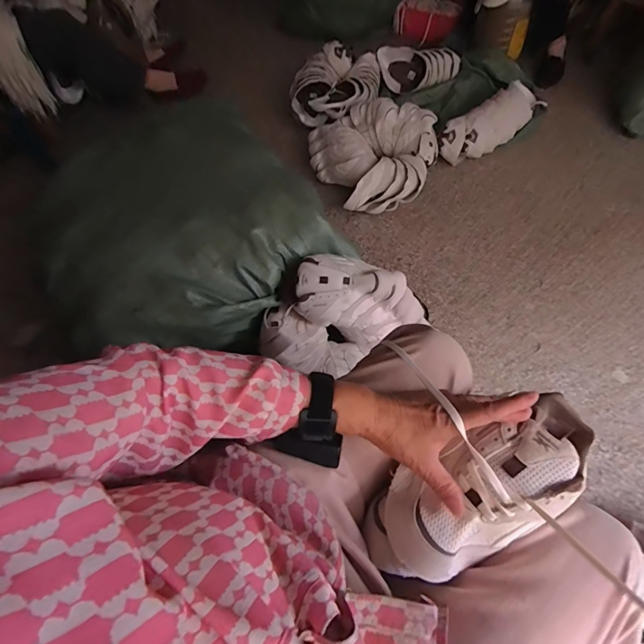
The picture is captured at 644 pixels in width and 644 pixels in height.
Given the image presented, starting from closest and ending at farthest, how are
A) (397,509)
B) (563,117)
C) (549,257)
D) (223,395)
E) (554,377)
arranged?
(223,395)
(397,509)
(554,377)
(549,257)
(563,117)

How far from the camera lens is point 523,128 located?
4.346 feet

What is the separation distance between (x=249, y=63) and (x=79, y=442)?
5.519ft

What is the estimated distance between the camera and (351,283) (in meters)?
0.784

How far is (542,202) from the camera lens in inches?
46.35

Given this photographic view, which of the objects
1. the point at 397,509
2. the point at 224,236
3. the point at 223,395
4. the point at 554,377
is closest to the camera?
the point at 223,395

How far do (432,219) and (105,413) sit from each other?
1.085 meters

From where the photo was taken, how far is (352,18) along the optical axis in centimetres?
157.1

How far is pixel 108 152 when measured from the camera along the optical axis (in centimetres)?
90.9

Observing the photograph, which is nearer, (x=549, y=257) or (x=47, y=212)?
(x=47, y=212)

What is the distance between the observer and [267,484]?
14.30 inches

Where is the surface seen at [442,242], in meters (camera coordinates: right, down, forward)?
(0.353, -0.232, 1.119)

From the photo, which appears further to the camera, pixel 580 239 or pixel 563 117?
pixel 563 117

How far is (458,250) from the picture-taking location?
110.2 cm

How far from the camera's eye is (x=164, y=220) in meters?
0.772

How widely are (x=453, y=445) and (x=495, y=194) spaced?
3.419ft

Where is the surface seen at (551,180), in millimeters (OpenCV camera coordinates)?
(729, -450, 1221)

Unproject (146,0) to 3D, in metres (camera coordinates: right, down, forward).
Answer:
(-0.708, -1.294, 1.545)

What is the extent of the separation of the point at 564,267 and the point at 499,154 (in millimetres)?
477

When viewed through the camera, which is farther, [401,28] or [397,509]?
[401,28]

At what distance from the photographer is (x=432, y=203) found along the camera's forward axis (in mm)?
1193

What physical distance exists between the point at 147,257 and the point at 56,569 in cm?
64.4

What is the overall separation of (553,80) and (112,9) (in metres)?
1.577
